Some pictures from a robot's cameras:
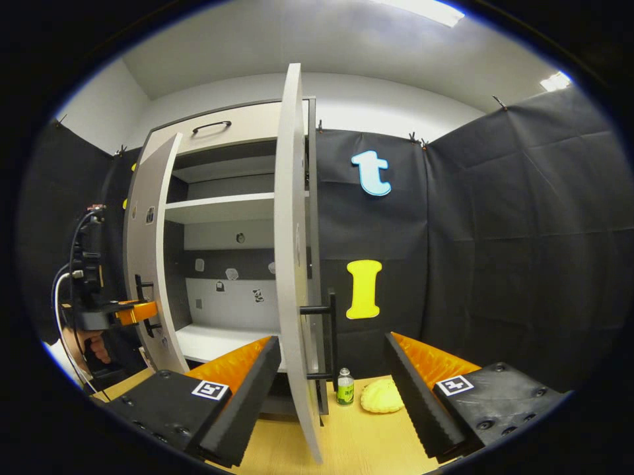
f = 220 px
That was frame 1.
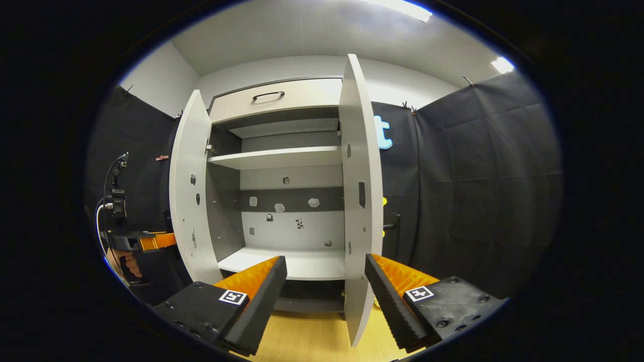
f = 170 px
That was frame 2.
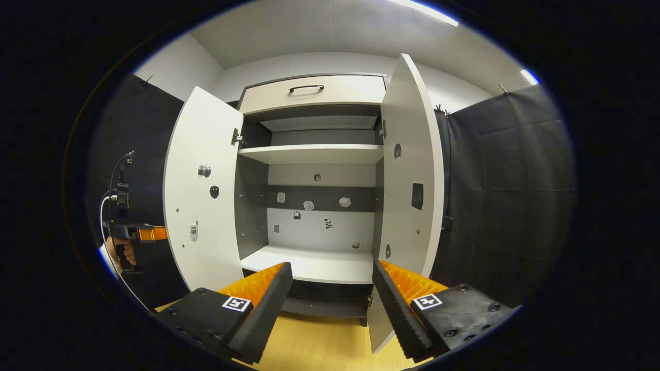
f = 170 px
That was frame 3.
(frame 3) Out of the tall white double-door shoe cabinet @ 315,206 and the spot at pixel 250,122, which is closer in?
the spot at pixel 250,122
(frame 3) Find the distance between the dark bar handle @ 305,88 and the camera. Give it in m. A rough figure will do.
roughly 0.38 m
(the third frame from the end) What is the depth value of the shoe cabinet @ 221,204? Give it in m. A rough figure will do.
roughly 0.42 m
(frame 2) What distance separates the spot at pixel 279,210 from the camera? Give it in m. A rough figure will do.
roughly 0.64 m
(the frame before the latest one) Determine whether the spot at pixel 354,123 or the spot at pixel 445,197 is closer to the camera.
the spot at pixel 354,123
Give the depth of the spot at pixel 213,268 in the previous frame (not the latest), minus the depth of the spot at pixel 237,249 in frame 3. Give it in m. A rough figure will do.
-0.08 m
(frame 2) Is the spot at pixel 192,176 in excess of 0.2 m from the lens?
yes
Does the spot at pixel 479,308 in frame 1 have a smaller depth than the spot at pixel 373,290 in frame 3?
no
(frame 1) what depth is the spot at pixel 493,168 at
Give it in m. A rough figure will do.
roughly 0.51 m
